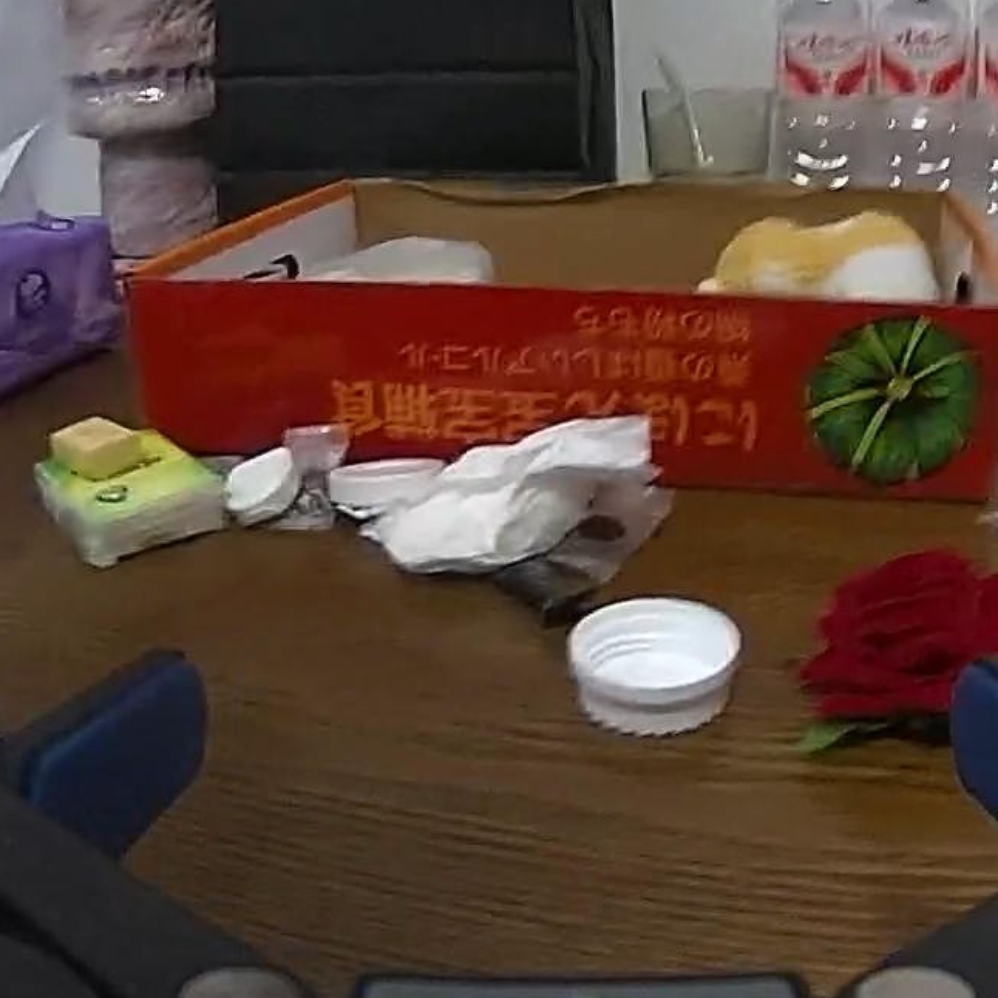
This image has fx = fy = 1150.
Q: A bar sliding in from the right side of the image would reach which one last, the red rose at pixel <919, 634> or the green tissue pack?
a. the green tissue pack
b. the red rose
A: a
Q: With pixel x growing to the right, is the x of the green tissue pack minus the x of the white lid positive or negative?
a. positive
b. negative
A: b
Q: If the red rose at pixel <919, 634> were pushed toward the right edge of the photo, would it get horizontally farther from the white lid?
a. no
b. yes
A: b
